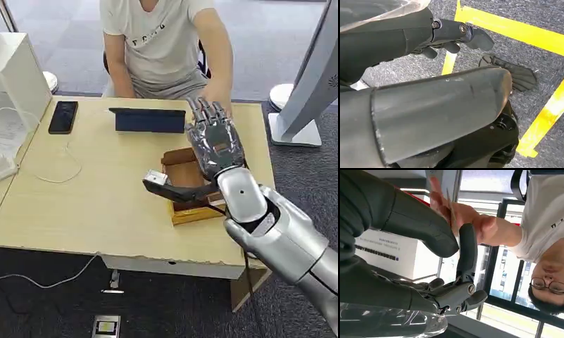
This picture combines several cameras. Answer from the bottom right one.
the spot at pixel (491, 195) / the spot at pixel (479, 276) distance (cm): 185
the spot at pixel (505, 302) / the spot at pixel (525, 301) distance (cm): 42
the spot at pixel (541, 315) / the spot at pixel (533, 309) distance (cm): 17
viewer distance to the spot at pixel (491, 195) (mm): 3154
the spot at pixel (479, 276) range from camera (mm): 3628
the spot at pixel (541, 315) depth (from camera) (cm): 278
